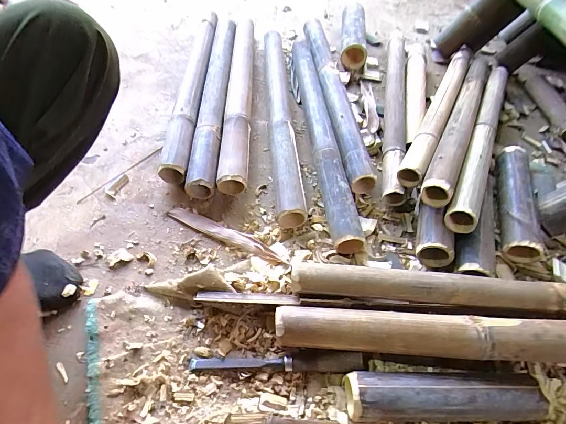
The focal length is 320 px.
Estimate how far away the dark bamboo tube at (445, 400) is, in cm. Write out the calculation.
Endpoints: (345, 396), (543, 396)
Real size: about 26.4 cm
Apparent size = 543 - 345 = 198 px
Distance = focal length * real size / apparent size = 320 * 26.4 / 198 = 42.7 cm
